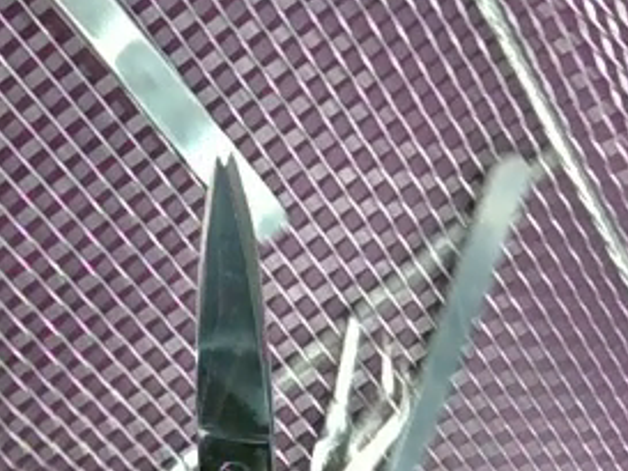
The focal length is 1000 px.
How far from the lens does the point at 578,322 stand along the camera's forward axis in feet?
0.905

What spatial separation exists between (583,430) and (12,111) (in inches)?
7.15

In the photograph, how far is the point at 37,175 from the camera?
208 millimetres

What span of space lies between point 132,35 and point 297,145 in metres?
0.045

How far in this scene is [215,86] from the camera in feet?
0.717

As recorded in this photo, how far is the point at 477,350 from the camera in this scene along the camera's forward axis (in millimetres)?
264

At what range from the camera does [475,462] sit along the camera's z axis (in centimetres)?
27.4

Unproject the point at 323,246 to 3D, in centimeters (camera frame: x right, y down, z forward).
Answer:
(0.2, 0.3, 23.9)

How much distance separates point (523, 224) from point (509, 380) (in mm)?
44

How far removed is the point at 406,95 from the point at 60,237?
0.085 meters

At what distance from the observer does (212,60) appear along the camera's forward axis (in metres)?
0.216

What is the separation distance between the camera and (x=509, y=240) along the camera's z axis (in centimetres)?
25.8

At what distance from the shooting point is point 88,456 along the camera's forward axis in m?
0.227

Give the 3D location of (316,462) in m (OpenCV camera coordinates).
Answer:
(0.000, 0.059, 0.252)

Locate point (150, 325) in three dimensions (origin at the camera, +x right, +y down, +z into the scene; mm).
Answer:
(-38, 21, 226)

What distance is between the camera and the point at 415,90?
9.35 inches
